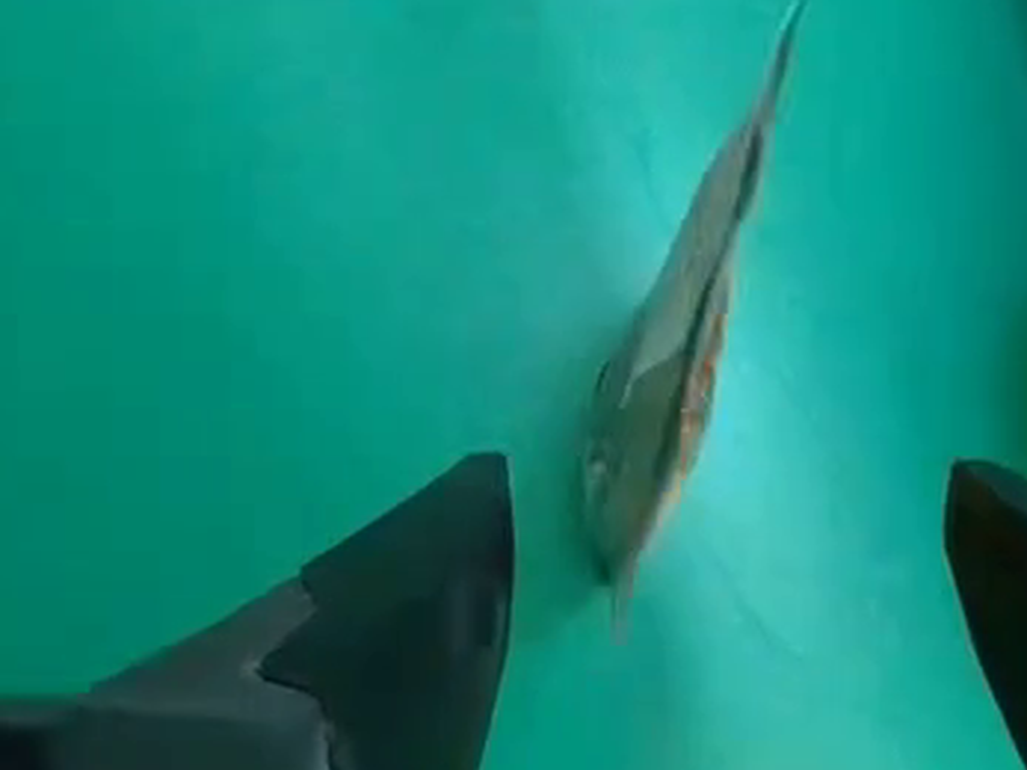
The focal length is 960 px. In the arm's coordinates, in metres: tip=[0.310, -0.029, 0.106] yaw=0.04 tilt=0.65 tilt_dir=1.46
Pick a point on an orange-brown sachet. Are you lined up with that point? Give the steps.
Orange-brown sachet: pixel (679, 353)
Spot straight below the gripper: (641, 552)
Error right in the image ≈ -0.004 m
Error up in the image ≈ 0.022 m
Image right, in the arm's axes = (cos(yaw), sin(yaw)) = (cos(0.04), sin(0.04)) = (0.999, 0.040)
Image up, in the arm's axes = (-sin(yaw), cos(yaw)) = (-0.040, 0.999)
Move = error right × image right + error up × image up = -0.004 × (0.999, 0.040) + 0.022 × (-0.040, 0.999) = (-0.005, 0.022) m
New position = tip + move = (0.310, -0.029) + (-0.005, 0.022) = (0.305, -0.007) m
Length of the move = √((-0.005)² + 0.022²) = 0.023 m
Lined up (within 0.02 m)? 0.023 ≥ 0.02, so no
